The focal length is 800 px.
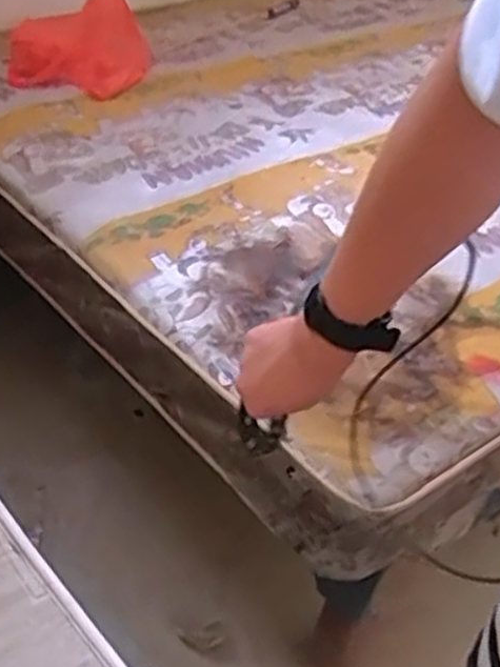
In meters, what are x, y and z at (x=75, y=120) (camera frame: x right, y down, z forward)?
(-0.330, -0.402, 1.473)

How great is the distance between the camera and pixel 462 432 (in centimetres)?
97.3

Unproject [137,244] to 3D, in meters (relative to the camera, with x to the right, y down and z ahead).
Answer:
(-0.169, -0.133, 1.174)

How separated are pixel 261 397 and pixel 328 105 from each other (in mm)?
1105

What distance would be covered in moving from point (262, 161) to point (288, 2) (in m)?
0.920

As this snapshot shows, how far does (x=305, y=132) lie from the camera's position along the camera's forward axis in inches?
59.97

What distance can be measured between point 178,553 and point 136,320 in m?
0.464

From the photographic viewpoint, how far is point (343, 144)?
1.490m

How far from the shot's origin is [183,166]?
4.541 ft

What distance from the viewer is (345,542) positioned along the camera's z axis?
946mm

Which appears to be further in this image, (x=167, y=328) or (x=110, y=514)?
(x=110, y=514)

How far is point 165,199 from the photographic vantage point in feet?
4.213

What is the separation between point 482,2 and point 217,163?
3.256ft

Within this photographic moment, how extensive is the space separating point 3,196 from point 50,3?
775mm

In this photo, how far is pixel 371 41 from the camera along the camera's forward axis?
2.023m

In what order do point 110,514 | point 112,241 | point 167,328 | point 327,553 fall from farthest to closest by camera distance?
point 110,514 → point 112,241 → point 167,328 → point 327,553

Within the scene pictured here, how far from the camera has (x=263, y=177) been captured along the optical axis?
137.3 cm

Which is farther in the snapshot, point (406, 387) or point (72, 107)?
point (72, 107)

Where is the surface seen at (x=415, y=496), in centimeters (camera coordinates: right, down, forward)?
(17.9, 17.9, 91.4)

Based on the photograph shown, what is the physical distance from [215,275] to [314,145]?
46.6cm

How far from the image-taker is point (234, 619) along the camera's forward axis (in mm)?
1292

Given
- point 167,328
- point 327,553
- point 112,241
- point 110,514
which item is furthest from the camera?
point 110,514

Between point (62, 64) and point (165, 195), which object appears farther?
point (62, 64)
